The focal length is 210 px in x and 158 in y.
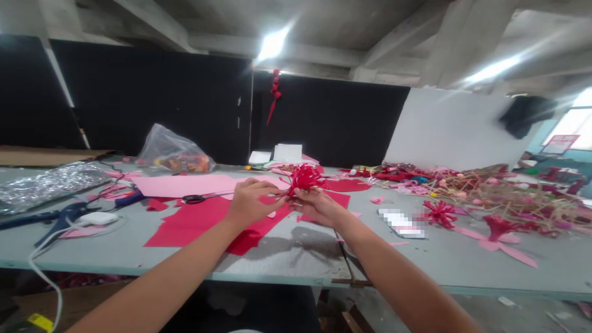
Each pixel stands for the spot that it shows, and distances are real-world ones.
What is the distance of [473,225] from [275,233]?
2.049 feet

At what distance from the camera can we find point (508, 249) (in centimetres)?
47.8

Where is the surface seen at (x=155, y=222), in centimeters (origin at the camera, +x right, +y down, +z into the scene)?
(-32.5, 17.2, 45.1)

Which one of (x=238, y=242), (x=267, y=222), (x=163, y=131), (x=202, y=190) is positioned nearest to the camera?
(x=238, y=242)

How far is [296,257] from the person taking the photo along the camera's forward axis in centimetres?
37.0

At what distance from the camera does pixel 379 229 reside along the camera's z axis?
51.3cm

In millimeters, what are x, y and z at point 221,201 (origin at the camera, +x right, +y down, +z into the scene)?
(-223, 139, 601)

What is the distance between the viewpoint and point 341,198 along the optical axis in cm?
73.7

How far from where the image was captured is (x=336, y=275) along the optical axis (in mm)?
331

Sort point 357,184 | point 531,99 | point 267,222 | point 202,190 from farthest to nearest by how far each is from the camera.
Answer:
point 531,99 > point 357,184 > point 202,190 > point 267,222

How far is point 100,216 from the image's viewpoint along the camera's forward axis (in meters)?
0.438

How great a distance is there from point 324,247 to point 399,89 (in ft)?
3.743

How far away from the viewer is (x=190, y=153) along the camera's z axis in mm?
849

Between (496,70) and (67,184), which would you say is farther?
(496,70)

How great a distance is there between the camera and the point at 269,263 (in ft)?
1.129

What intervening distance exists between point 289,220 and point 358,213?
227mm

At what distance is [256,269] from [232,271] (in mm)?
38

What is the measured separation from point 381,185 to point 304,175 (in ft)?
2.016

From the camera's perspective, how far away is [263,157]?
1187mm

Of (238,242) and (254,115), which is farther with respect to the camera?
(254,115)

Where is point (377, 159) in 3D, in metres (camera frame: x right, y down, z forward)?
(0.485, -0.047, 1.257)

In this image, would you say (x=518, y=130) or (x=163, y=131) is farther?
(x=518, y=130)

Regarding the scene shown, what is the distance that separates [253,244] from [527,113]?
1590 mm
